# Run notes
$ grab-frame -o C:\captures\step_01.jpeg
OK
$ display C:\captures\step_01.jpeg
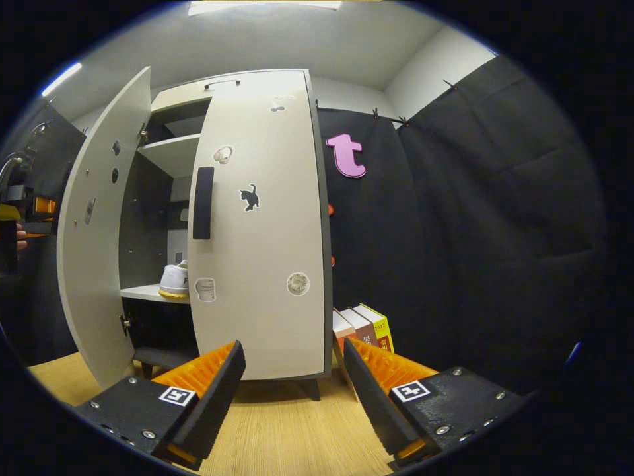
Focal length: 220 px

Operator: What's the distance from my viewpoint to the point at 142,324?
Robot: approx. 398 mm
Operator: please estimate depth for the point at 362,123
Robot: approx. 1058 mm
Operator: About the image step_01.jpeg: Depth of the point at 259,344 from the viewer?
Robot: approx. 359 mm
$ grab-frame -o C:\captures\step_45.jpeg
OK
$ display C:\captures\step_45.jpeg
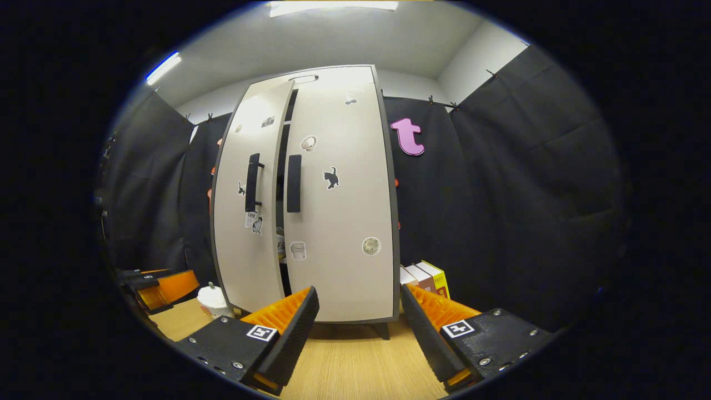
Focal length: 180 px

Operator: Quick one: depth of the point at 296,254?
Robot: approx. 389 mm
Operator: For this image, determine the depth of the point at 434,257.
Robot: approx. 836 mm
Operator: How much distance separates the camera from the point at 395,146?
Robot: approx. 936 mm
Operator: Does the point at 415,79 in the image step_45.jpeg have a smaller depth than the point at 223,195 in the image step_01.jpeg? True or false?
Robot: false
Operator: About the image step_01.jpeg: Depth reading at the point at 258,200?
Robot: approx. 393 mm
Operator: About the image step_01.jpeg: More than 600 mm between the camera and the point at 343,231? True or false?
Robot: true
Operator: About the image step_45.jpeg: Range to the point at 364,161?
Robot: approx. 431 mm
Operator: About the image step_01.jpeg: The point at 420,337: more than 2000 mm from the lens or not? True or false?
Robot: false
